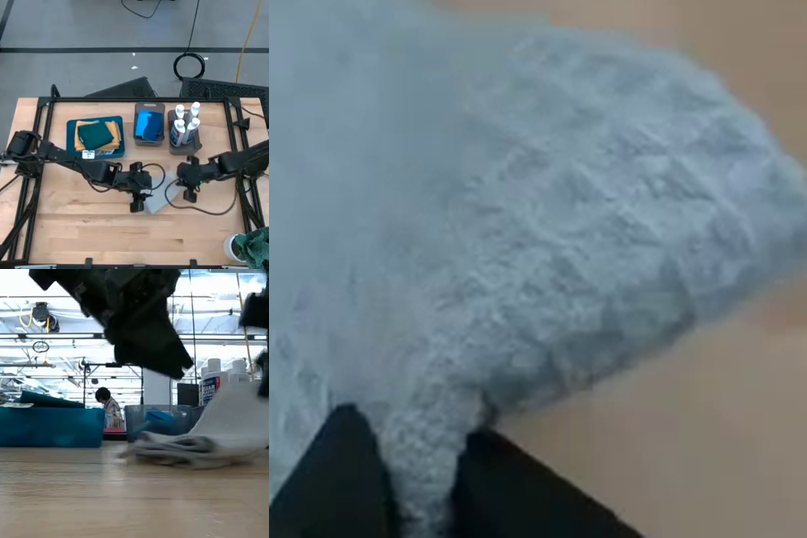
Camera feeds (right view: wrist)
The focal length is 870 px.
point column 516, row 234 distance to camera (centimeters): 11
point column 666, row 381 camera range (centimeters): 18
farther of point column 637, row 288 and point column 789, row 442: point column 789, row 442
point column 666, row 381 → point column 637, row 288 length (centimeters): 8
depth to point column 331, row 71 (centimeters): 17
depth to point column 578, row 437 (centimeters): 18
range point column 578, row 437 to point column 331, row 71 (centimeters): 9
